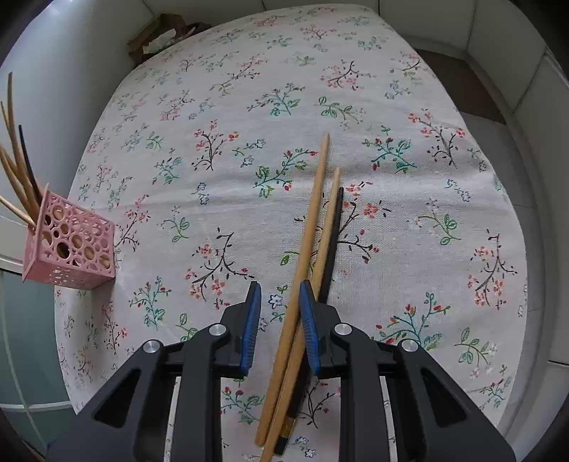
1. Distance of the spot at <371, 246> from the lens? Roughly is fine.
Depth: 128 mm.
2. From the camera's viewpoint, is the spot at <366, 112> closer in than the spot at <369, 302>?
nope
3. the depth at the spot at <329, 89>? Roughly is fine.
Approximately 167 mm.
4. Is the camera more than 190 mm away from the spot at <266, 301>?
nope
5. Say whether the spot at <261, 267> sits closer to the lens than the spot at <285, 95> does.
yep
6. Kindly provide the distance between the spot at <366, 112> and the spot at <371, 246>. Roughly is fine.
About 113 mm.
